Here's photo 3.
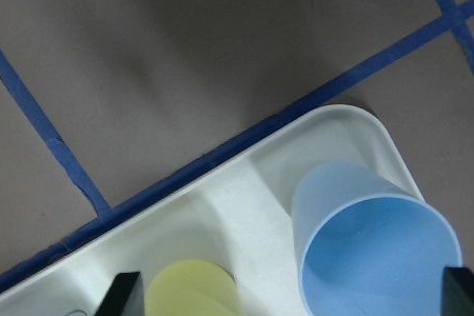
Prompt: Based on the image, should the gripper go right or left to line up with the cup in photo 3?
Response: Right

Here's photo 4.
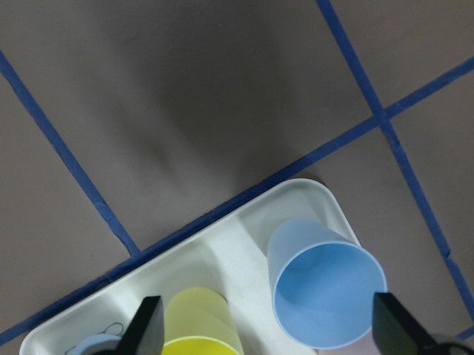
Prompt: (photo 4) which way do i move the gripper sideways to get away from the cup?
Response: Left

